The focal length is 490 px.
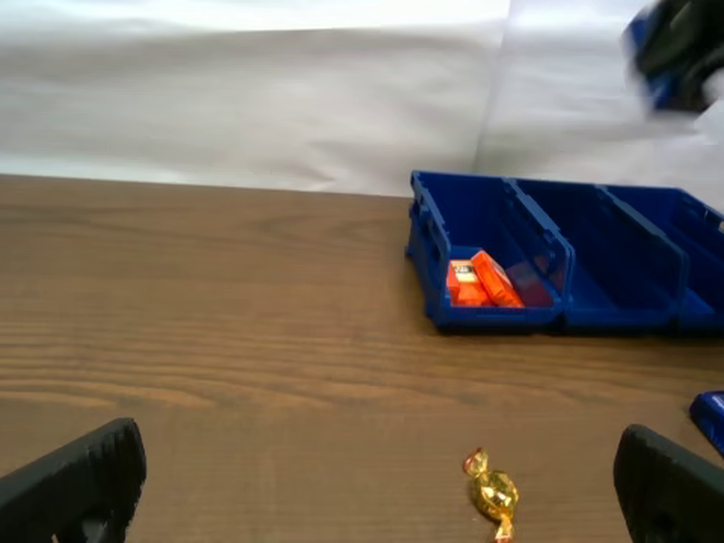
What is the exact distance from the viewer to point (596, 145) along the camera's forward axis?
60.1 cm

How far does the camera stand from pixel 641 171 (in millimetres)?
625

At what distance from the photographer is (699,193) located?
25.59 inches

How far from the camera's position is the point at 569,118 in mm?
580

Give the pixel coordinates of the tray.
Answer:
(622, 308)

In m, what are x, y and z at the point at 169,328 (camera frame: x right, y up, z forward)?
(-0.146, -0.043, 0.374)

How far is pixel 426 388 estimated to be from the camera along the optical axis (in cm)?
34.4

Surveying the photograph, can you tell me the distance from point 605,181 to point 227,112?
1.573ft

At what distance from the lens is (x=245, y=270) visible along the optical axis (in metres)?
0.45

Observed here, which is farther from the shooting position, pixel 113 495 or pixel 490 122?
pixel 490 122

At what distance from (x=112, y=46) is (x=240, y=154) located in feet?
0.55

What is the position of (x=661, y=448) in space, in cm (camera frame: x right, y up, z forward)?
(4.9, -2.9, 7.9)

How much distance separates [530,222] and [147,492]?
1.133 ft

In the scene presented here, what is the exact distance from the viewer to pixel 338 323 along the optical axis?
398 mm

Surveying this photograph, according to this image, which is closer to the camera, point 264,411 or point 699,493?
point 699,493

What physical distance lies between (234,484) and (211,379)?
85mm

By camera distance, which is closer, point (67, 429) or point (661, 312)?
point (67, 429)

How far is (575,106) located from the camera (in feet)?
1.88
